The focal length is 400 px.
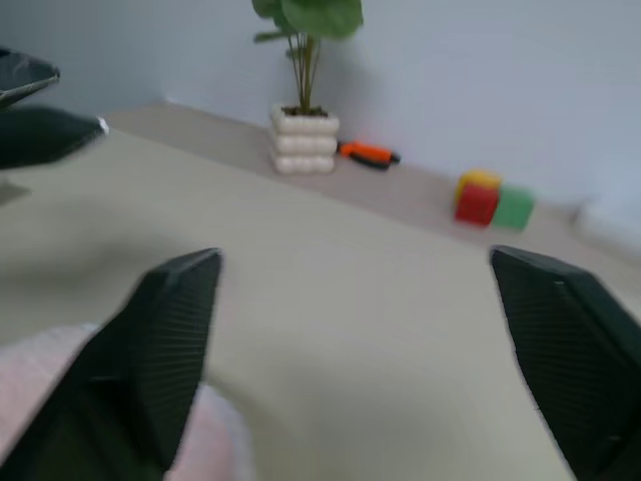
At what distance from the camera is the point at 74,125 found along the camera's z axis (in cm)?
18.4

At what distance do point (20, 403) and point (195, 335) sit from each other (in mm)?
198

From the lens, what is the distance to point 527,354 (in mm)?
83

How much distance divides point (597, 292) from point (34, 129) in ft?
0.721

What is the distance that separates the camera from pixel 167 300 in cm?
6.9

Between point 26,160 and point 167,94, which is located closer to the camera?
point 26,160

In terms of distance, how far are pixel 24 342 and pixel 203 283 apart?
8.93 inches

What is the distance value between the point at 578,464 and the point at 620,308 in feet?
0.092

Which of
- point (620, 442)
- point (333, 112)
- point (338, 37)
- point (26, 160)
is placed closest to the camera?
point (620, 442)

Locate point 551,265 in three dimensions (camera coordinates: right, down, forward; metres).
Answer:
(0.047, 0.005, 0.079)

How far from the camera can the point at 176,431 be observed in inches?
2.84

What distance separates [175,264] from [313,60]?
1.714 ft

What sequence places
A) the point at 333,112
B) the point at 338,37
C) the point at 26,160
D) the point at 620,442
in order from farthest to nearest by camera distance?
the point at 333,112, the point at 338,37, the point at 26,160, the point at 620,442

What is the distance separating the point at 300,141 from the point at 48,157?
0.391 meters

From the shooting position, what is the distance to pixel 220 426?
0.695 feet

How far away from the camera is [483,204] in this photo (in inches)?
18.53

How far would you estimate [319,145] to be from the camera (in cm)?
56.1

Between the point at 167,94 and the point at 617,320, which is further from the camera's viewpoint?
the point at 167,94

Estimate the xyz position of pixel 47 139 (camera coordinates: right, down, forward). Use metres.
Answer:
(-0.125, -0.046, 0.183)

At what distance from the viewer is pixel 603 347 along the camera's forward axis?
61 millimetres

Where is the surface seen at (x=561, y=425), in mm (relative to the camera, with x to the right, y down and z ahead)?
(45, 34, 72)

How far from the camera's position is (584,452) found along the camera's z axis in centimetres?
6.6

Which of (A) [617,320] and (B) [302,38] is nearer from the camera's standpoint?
(A) [617,320]
